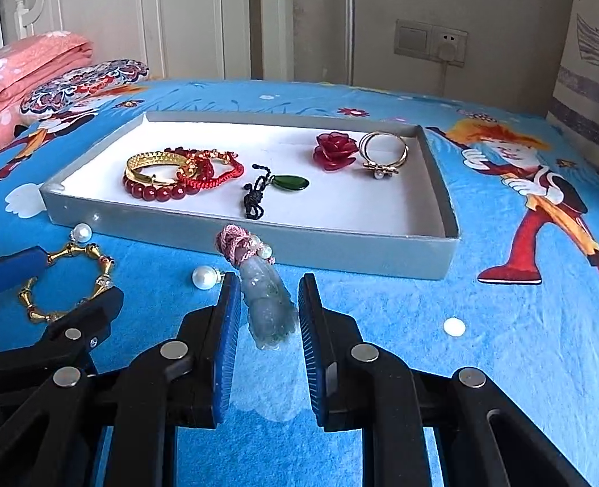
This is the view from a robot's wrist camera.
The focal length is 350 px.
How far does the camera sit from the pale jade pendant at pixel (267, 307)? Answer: Around 121 millimetres.
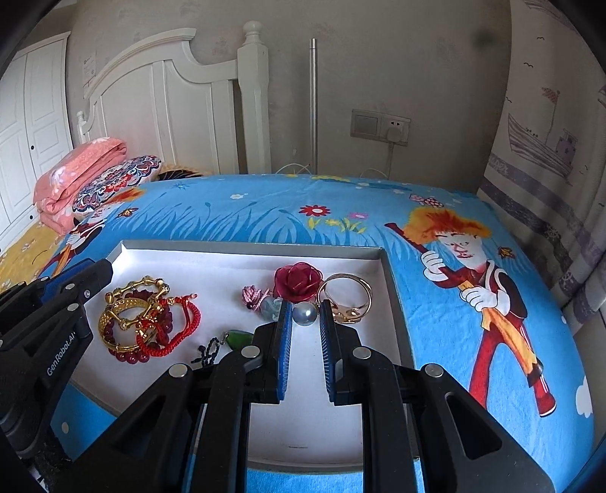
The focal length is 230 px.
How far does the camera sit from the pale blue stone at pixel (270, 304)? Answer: Around 176 millimetres.
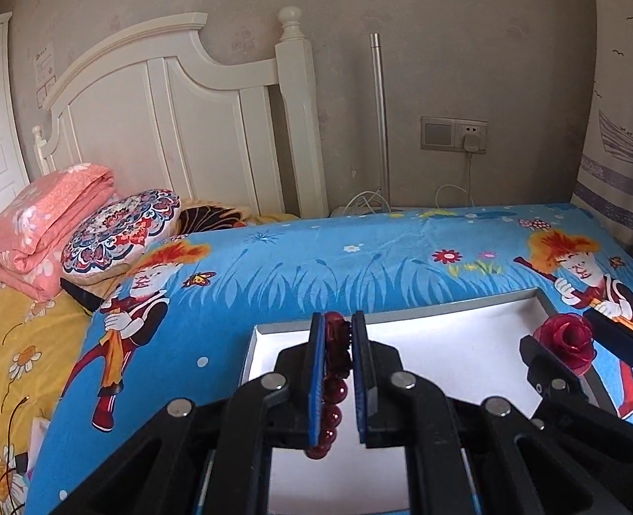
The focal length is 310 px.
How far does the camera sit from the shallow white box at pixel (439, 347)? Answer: Around 261 millimetres.
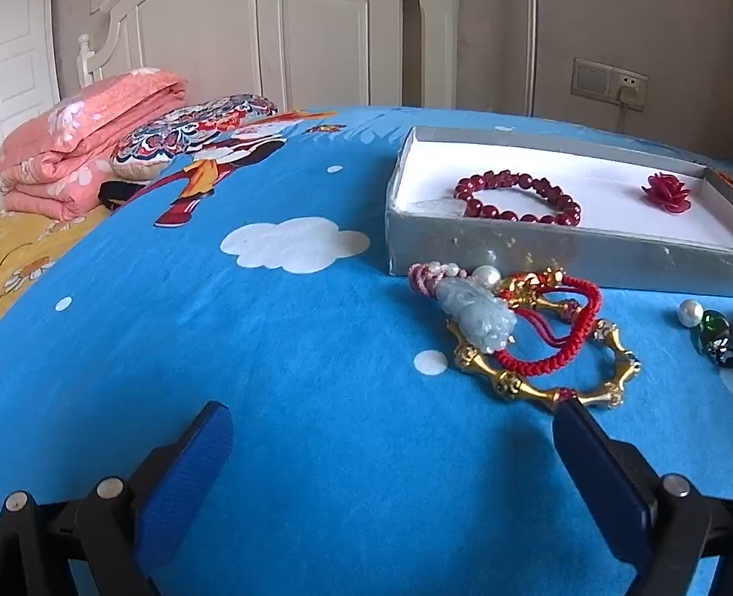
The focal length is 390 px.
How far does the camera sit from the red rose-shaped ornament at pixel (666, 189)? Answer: Around 234 millimetres.
